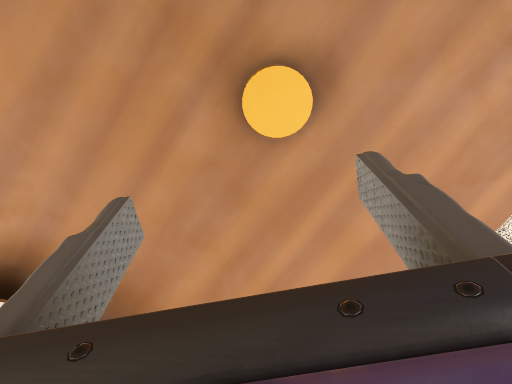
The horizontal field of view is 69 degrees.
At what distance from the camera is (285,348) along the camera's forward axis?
6.1cm

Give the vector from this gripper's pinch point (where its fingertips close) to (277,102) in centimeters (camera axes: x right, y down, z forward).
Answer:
(2.0, -6.3, 6.8)

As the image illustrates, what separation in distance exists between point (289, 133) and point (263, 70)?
0.046m

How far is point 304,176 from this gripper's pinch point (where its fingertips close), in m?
0.116

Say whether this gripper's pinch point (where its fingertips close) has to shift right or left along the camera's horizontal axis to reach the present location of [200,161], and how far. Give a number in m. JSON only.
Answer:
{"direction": "left", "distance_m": 0.038}

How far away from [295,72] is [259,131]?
0.150 ft

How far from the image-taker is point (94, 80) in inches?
10.39

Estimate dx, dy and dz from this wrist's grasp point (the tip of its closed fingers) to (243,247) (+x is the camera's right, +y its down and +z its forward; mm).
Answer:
(-6, 44, 129)

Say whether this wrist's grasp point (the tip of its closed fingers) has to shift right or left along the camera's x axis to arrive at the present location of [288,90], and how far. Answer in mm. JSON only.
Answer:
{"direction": "right", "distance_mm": 27}

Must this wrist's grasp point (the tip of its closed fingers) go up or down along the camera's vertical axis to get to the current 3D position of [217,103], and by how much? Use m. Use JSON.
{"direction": "up", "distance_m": 0.067}

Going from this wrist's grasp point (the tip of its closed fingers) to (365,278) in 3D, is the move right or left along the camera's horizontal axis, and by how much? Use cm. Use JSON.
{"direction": "right", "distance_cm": 2.7}

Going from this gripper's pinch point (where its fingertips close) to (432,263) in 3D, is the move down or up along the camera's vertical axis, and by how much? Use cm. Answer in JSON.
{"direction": "down", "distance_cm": 1.8}

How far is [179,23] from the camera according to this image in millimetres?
251

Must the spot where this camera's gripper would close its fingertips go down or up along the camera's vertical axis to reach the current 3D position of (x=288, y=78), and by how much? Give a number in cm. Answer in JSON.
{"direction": "up", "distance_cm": 7.8}

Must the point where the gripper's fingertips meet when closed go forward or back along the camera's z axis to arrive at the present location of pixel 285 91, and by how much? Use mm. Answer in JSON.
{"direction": "forward", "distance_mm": 65}

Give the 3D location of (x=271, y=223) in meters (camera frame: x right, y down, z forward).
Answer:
(0.013, 0.026, 0.307)

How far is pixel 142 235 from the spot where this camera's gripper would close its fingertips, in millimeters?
56

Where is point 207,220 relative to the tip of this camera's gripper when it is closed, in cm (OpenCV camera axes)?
(-3.5, 2.1, 12.0)

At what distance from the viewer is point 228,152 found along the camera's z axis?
0.933ft

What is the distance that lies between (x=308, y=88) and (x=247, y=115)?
0.147ft
